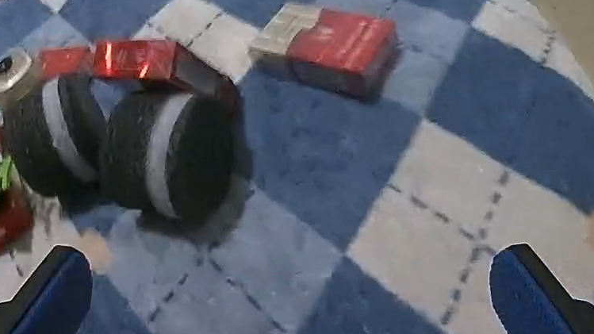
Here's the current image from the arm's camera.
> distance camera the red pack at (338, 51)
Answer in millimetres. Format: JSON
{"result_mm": 369}
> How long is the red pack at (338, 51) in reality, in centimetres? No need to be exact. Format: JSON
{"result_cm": 11}
